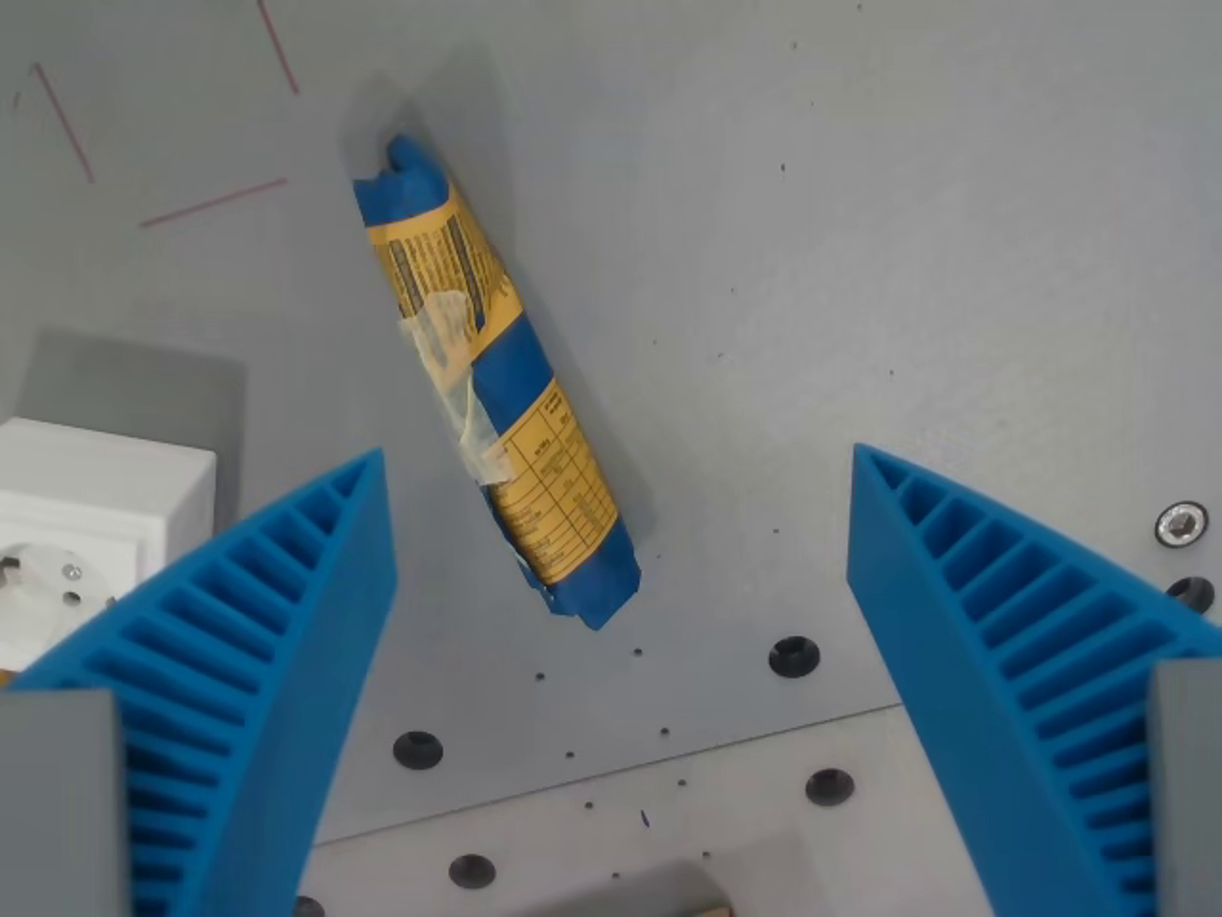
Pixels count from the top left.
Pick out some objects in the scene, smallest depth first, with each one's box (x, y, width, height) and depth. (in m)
white power socket: [0, 418, 216, 253], 0.327 m
blue and yellow package: [353, 136, 287, 494], 0.335 m

